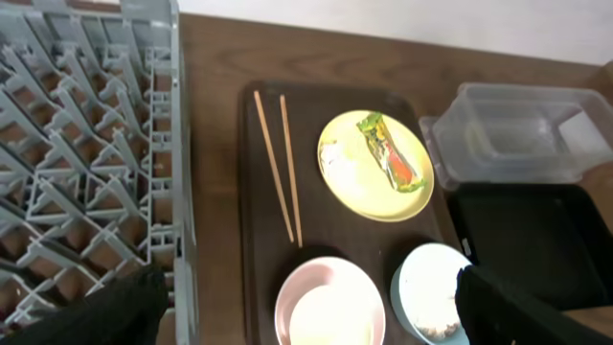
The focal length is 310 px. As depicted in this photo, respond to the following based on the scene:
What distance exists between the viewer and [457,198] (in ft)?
1.544

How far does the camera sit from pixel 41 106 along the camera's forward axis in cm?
39.2

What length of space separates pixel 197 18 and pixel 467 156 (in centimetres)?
50.0

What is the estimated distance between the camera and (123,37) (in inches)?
17.47

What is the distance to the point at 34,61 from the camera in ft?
1.326

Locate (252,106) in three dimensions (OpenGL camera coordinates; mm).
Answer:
(-84, 100, -469)

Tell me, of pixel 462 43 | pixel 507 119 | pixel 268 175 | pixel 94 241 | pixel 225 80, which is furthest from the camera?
pixel 462 43

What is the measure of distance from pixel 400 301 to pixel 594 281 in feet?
1.174

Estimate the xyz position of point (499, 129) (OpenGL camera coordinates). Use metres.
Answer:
(0.364, 0.082, -0.587)

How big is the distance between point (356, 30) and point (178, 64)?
38.6 centimetres

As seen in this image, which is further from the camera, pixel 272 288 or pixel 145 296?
pixel 272 288

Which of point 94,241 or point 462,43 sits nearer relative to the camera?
point 94,241

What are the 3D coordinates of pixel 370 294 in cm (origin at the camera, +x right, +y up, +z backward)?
(7.1, -13.8, -35.3)

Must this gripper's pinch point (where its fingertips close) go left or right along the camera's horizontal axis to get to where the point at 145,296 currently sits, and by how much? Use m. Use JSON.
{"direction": "left", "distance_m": 0.046}

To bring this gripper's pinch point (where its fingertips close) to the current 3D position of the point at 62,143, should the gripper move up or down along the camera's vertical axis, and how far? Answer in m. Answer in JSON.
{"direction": "up", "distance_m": 0.063}

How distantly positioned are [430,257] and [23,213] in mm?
462

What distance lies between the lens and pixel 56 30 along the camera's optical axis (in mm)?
406

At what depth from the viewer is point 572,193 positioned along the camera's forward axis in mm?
531

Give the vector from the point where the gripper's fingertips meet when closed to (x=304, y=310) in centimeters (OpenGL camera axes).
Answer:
(-0.4, -12.3, -25.7)

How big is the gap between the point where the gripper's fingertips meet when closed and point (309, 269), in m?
0.260

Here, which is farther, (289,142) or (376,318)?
(289,142)

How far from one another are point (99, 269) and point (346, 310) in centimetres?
26.9

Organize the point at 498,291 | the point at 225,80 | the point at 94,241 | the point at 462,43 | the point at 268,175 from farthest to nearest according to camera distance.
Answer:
the point at 462,43 → the point at 225,80 → the point at 268,175 → the point at 94,241 → the point at 498,291

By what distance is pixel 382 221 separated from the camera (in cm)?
43.5

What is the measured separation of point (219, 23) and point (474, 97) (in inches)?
17.47

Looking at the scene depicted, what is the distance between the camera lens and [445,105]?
584mm

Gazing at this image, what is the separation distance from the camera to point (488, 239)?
0.464 meters
